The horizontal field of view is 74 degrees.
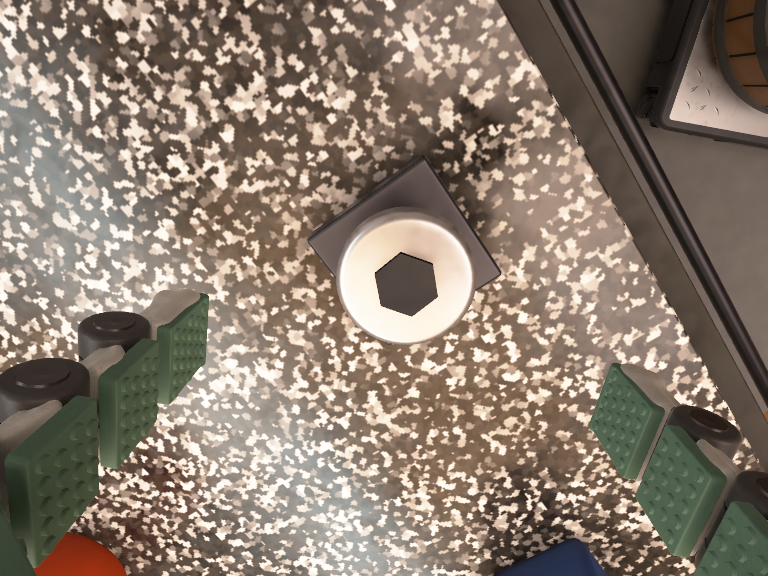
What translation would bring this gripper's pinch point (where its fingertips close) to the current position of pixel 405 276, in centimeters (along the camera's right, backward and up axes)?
(0.2, -5.9, 2.6)

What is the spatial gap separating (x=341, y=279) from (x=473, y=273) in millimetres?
55

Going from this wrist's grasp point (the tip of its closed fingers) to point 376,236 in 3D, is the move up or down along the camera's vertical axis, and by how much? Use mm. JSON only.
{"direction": "up", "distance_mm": 43}

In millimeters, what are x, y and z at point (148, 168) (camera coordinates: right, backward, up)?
(-118, -254, 60)

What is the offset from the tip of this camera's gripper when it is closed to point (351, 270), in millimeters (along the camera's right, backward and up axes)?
(-20, -63, 29)

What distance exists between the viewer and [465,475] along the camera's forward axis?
31.2 cm

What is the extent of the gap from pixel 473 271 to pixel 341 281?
0.055m

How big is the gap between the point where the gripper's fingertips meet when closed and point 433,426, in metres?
0.166

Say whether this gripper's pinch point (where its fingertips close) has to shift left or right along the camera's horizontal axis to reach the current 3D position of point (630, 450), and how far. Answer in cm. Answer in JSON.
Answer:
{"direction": "right", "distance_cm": 5.7}

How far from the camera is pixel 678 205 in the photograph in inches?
15.39

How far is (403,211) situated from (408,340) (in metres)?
0.056

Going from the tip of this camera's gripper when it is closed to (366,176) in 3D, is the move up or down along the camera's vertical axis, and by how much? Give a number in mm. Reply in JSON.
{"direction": "up", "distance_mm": 77}

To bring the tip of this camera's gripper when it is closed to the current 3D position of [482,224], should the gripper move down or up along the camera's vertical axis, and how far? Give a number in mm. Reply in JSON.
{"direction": "up", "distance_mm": 54}

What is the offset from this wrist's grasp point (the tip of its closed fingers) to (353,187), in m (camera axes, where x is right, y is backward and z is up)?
(-0.022, -0.107, 0.072)

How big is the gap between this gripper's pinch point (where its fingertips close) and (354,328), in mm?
135

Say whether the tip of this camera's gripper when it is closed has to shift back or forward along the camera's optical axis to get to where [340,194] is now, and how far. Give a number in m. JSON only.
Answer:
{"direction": "forward", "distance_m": 0.108}

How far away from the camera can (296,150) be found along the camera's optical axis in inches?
9.82

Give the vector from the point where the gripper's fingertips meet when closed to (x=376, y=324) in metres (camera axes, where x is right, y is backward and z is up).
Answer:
(-0.010, -0.071, 0.006)

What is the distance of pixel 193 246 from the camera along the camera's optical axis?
267 mm

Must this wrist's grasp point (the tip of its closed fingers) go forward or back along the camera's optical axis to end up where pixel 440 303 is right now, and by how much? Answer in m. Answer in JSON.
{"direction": "forward", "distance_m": 0.067}
